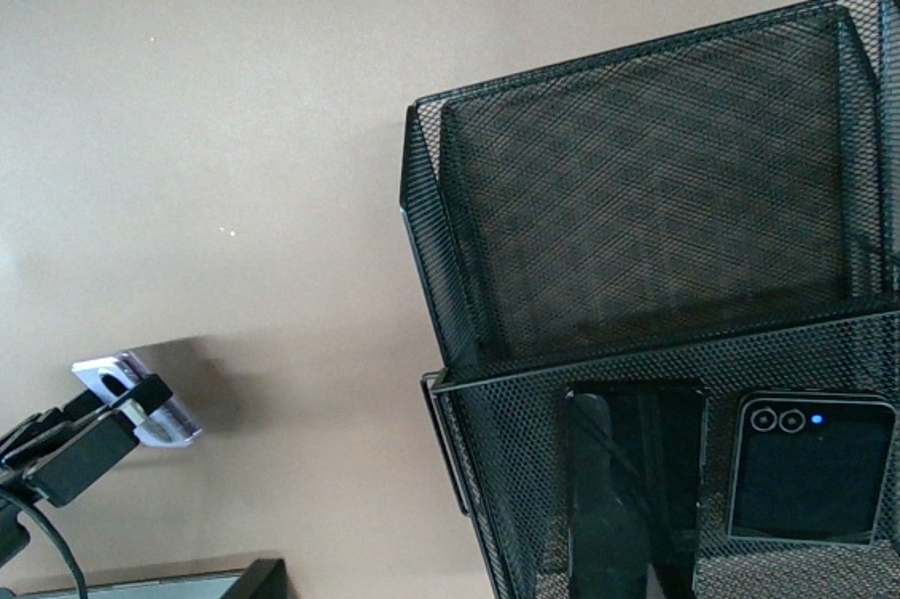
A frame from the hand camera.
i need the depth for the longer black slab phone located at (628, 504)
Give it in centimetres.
33 cm from the camera.
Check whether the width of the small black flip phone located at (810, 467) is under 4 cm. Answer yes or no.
No.
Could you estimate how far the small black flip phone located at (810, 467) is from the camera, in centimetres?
I'd say 30 cm.
